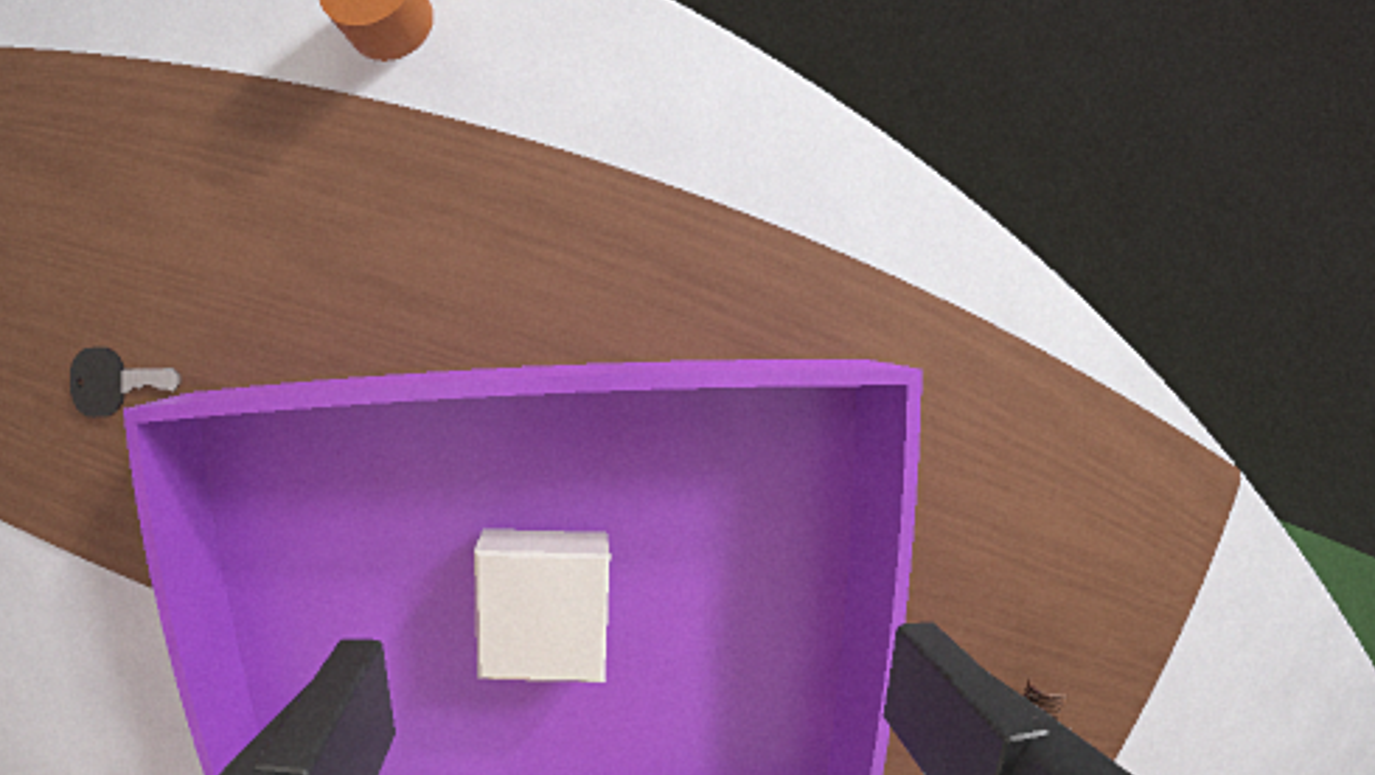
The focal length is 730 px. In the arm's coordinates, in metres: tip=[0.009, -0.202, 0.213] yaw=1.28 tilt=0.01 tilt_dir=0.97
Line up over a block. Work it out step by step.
Block: at (542, 605)
Going straight down, the gripper lands at: (609, 498)
Gap right in the image: about -0.022 m
Gap up in the image: about -0.027 m
Image right, in the arm's axes = (cos(yaw), sin(yaw)) = (cos(1.28), sin(1.28)) = (0.287, 0.958)
Image up, in the arm's axes = (-sin(yaw), cos(yaw)) = (-0.958, 0.287)
Move = gap right * image right + gap up * image up = -0.022 * (0.287, 0.958) + (-0.027) * (-0.958, 0.287) = (0.020, -0.029) m
Target = tip + move = (0.009, -0.202) + (0.020, -0.029) = (0.029, -0.231) m
Length of the move = sqrt(0.020^2 + (-0.029)^2) = 0.035 m
Lined up to begin with (within 0.02 m)? 0.035 >= 0.02, so no
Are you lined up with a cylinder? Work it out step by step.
Cylinder: at (380, 15)
Going straight down, the gripper lands at: (609, 498)
Gap right in the image: about -0.070 m
Gap up in the image: about 0.160 m
Image right, in the arm's axes = (cos(yaw), sin(yaw)) = (cos(1.28), sin(1.28)) = (0.287, 0.958)
Image up, in the arm's axes = (-sin(yaw), cos(yaw)) = (-0.958, 0.287)
Move = gap right * image right + gap up * image up = -0.070 * (0.287, 0.958) + 0.160 * (-0.958, 0.287) = (-0.173, -0.021) m
Target = tip + move = (0.009, -0.202) + (-0.173, -0.021) = (-0.164, -0.223) m
Length of the move = sqrt((-0.173)^2 + (-0.021)^2) = 0.174 m
Lined up (within 0.02 m)? 0.174 >= 0.02, so no
